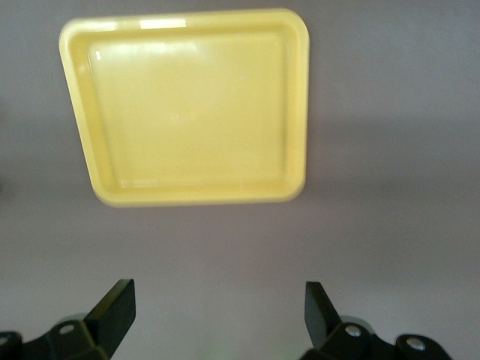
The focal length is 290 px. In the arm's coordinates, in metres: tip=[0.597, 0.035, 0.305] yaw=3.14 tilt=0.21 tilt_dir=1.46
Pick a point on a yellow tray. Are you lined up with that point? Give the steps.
Yellow tray: at (187, 105)
Spot straight below the gripper: (237, 155)
Offset right in the image ≈ -0.073 m
Offset up in the image ≈ 0.079 m
Image right, in the arm's axes = (cos(yaw), sin(yaw)) = (cos(3.14), sin(3.14)) = (-1.000, 0.002)
Image up, in the arm's axes = (-sin(yaw), cos(yaw)) = (-0.002, -1.000)
Move = offset right * image right + offset up * image up = -0.073 * (-1.000, 0.002) + 0.079 * (-0.002, -1.000) = (0.073, -0.079) m
Target = tip + move = (0.597, 0.035) + (0.073, -0.079) = (0.670, -0.044) m
Distance to move = sqrt(0.073^2 + (-0.079)^2) = 0.108 m
Lined up (within 0.02 m)? 0.108 >= 0.02, so no
